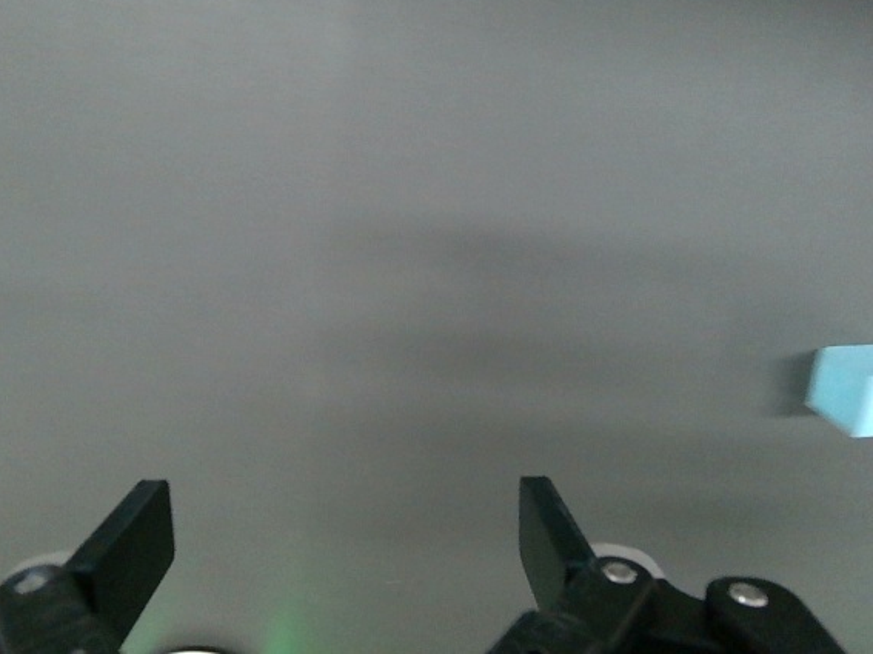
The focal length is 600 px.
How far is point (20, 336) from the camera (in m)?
0.531
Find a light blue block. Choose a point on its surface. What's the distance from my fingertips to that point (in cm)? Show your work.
Where the fingertips would meet: at (347, 516), depth ~ 16.4 cm
Light blue block: at (839, 391), depth ~ 54.3 cm
Forward = object depth - fingertip depth = 54.3 - 16.4 = 37.9 cm
Right of the fingertips ~ 42.8 cm
Down from the fingertips ~ 3.0 cm
Total distance = sqrt(forward**2 + right**2 + down**2) = sqrt(37.9**2 + 42.8**2 + 3.0**2) = 57.2 cm
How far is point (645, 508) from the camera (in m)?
0.610
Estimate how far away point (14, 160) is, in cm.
48.3
